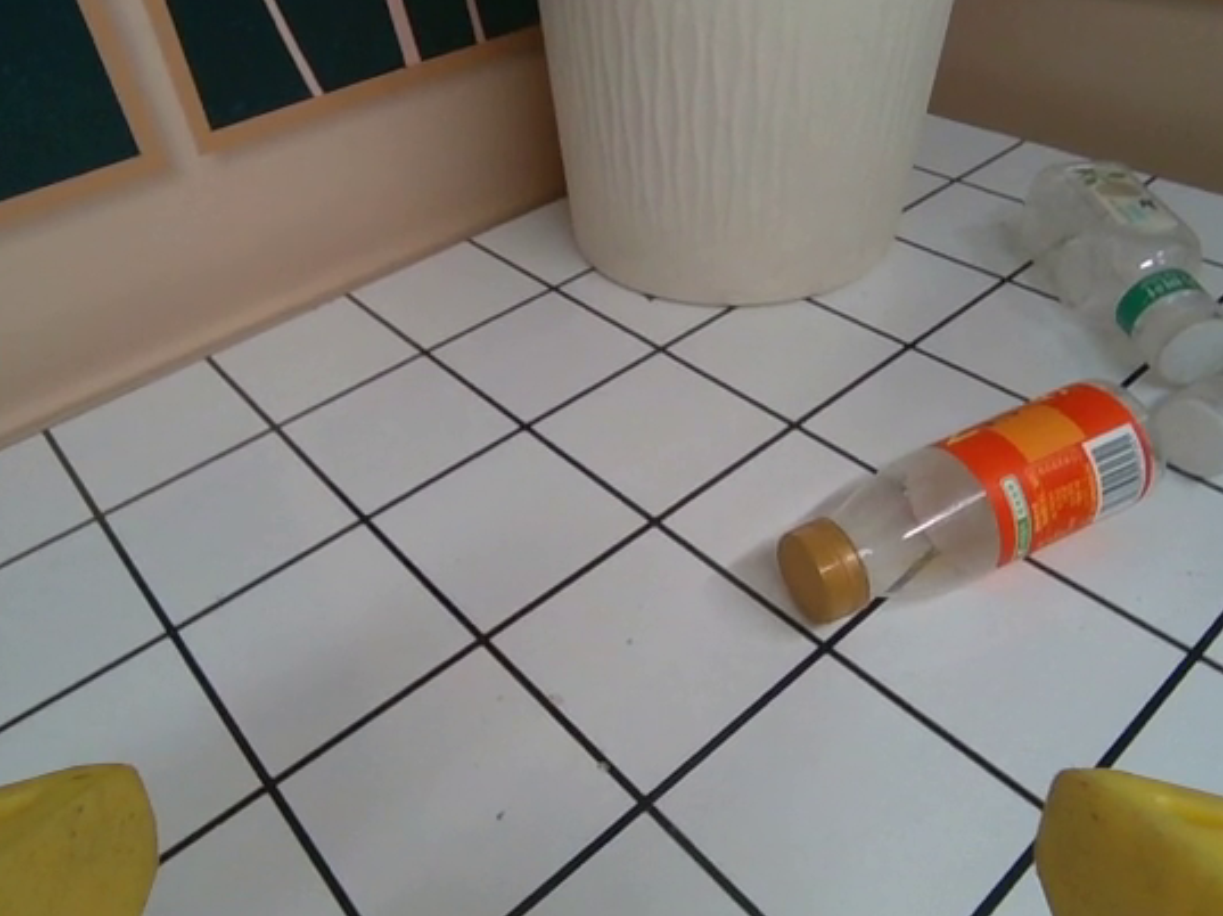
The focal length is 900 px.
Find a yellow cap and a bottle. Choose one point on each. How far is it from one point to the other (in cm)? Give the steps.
Yellow cap: at (821, 563), depth ≈ 34.5 cm
Bottle: at (973, 502), depth ≈ 34.9 cm
Gap across the image ≈ 6.5 cm
Depth gap = 34.9 - 34.5 = 0.4 cm
Total distance = sqrt(gap across the image^2 + depth gap^2) = sqrt(6.5^2 + 0.4^2) = 6.5 cm
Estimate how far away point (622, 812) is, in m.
0.320
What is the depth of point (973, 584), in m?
0.382
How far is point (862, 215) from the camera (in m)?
0.524
